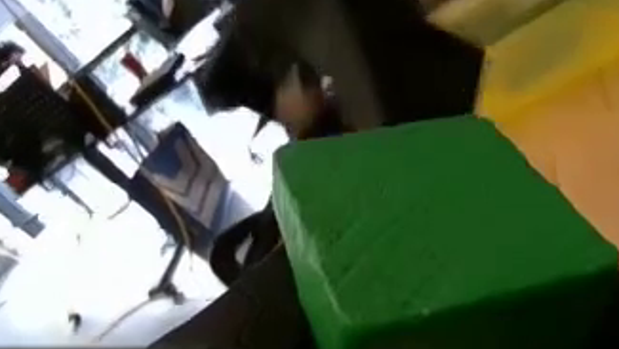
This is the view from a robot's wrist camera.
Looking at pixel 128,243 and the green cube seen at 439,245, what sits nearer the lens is the green cube seen at 439,245.
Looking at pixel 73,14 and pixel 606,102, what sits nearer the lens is pixel 606,102.
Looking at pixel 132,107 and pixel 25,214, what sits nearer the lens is pixel 132,107.
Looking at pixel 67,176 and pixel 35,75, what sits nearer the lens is pixel 35,75.
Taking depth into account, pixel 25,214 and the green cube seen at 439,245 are 4.7 meters apart.
